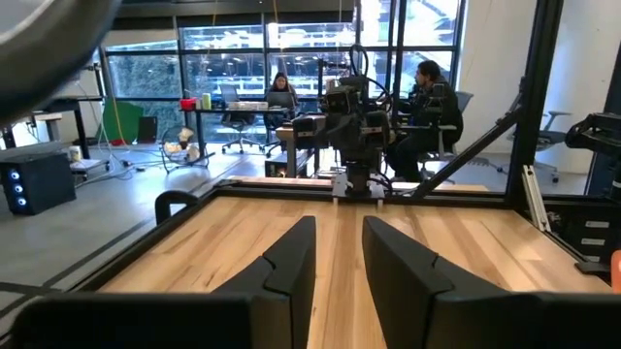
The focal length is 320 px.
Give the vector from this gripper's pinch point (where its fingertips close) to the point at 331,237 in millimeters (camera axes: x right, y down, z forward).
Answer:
(26, 95, 498)

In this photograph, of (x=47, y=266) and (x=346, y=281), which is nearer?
(x=346, y=281)

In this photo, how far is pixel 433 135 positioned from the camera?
2430 mm

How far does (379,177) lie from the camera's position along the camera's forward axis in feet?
2.640

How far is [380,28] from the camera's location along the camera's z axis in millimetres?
3904

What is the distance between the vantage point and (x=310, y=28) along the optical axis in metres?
4.075

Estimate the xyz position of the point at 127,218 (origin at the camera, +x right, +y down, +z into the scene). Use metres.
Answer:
(-1.627, 0.359, 2.742)

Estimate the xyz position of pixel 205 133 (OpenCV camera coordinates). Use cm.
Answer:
(-153.0, -63.4, 447.0)

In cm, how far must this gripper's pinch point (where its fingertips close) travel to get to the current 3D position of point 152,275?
47.0

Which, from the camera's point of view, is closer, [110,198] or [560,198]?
[560,198]

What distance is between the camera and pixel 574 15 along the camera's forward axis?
327.5 centimetres

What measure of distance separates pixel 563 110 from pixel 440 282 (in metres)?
4.371

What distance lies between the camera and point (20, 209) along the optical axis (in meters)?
2.771

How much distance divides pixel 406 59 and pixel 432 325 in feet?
14.077

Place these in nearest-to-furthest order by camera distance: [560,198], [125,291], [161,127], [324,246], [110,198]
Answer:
[125,291]
[324,246]
[560,198]
[110,198]
[161,127]

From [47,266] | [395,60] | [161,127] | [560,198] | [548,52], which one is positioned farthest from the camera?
[161,127]

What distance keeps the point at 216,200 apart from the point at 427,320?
79.3 cm

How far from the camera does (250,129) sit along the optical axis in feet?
14.371

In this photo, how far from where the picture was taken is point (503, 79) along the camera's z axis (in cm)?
371.4

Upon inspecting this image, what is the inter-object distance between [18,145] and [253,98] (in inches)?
104.29

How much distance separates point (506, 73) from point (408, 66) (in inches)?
45.15

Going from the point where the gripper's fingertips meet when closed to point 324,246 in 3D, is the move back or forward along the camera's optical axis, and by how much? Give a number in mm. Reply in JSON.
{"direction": "forward", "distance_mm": 460}

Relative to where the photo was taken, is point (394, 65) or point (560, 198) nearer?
point (560, 198)

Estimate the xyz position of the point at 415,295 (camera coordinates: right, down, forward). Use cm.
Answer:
(2.1, 2.4, 6.5)

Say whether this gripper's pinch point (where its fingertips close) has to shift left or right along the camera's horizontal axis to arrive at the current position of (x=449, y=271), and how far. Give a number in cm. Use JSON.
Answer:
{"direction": "right", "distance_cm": 1.9}

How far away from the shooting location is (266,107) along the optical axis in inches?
151.22

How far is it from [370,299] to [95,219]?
3.030 meters
